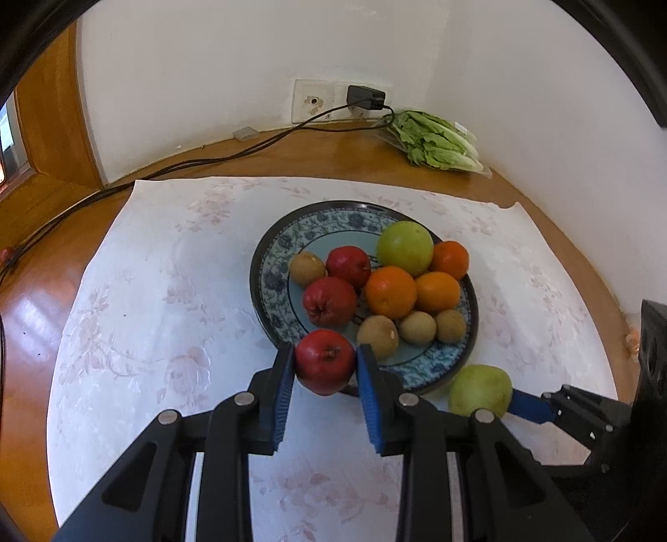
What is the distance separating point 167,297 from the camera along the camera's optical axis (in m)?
0.164

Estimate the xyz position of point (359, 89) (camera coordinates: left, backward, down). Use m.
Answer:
(-0.071, -0.370, -0.367)

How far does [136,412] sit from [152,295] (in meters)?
0.087

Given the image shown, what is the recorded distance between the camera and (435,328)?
156 mm

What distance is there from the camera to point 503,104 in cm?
36.9

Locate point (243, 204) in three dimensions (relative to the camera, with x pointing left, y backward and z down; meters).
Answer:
(0.080, -0.241, -0.082)

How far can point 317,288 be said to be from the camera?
149mm

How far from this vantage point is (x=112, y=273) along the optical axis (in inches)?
6.54

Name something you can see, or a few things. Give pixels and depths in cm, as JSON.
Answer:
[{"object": "patterned plate", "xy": [271, 283], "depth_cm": 17.2}, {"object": "red apple", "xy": [324, 360], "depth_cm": 10.6}]

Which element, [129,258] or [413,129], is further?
[413,129]

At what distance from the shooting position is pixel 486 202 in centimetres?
33.8

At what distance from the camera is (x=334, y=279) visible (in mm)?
154

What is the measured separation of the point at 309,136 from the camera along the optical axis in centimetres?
37.3

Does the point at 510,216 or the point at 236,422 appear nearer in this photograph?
the point at 236,422

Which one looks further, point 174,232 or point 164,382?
point 174,232

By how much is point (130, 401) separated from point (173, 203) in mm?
201

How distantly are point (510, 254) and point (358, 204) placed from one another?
21.1cm

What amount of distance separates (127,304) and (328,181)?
0.821ft
